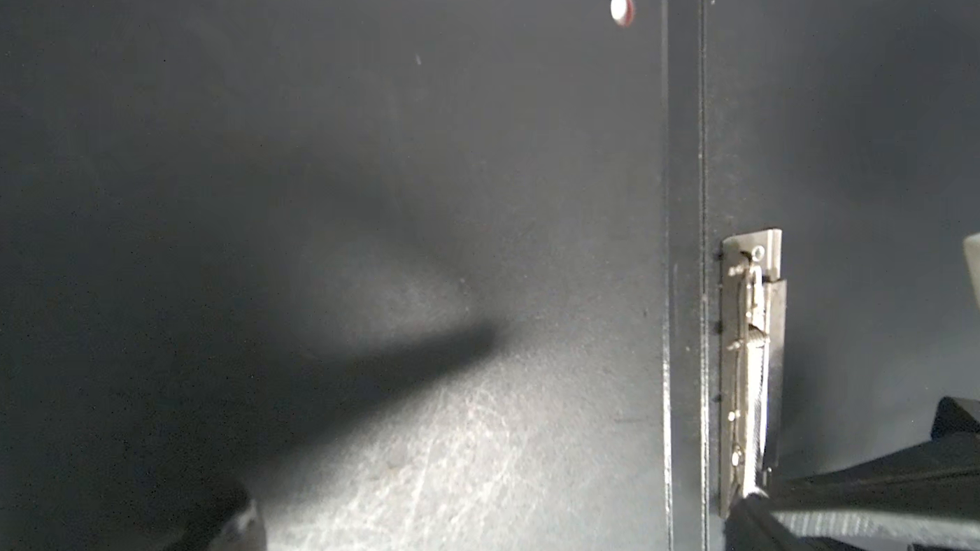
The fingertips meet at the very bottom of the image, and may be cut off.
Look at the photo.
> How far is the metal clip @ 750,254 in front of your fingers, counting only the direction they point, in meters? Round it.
Around 0.08 meters to go.
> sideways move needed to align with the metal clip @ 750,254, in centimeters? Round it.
9 centimeters to the right to line up with the metal clip @ 750,254.
